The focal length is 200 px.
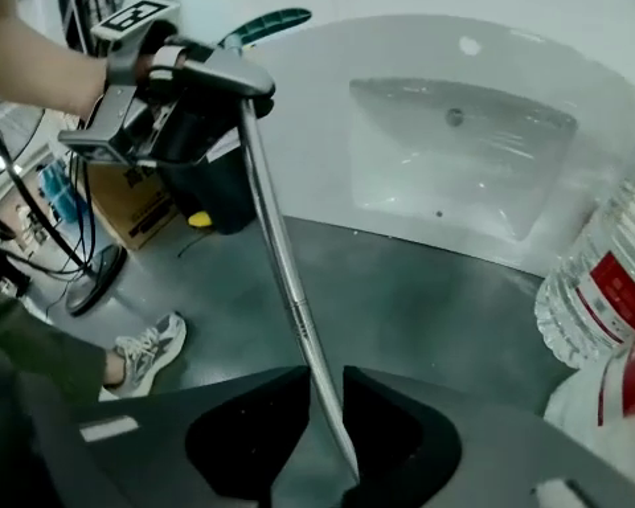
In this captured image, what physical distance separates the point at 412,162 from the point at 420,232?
0.19 meters

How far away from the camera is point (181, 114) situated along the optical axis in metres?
0.14

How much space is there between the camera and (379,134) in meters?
0.39

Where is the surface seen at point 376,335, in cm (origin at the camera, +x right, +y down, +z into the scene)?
(12.0, 16.6, 37.9)

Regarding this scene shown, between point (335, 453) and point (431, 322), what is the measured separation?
316 millimetres

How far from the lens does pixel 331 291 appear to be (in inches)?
18.57

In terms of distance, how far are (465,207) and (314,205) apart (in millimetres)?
424

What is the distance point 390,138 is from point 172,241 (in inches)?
34.78

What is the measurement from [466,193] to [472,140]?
0.12 m

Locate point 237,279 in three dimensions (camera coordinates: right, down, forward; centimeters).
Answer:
(-22.8, 7.1, 54.7)

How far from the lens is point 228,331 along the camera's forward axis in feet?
1.43

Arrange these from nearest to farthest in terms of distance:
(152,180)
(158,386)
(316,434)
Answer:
(316,434)
(158,386)
(152,180)

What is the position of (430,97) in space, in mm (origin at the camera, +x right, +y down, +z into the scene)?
(204, -296, 290)

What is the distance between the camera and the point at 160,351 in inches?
14.42

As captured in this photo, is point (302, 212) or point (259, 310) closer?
point (259, 310)

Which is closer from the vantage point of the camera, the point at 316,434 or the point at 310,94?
the point at 316,434

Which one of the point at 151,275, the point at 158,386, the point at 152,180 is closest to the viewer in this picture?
the point at 158,386

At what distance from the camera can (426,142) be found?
1.183 ft

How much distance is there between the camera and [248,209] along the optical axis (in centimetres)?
69.9

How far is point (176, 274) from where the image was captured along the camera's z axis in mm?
614

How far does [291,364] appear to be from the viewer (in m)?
0.36

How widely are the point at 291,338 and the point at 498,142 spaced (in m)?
0.58

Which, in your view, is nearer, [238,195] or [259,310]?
[259,310]
